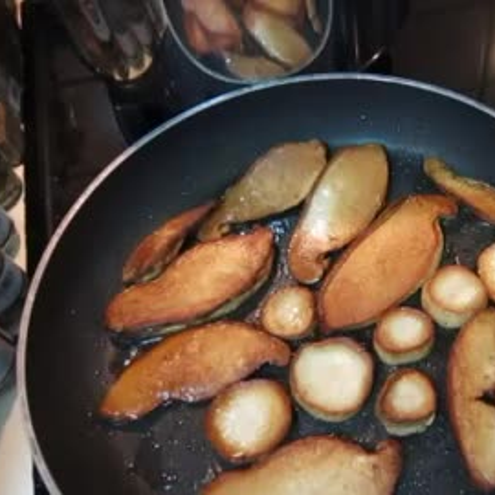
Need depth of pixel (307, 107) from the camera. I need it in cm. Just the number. 58.4
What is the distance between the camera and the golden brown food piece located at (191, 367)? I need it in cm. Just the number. 51.4
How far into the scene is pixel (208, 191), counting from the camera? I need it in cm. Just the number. 57.8
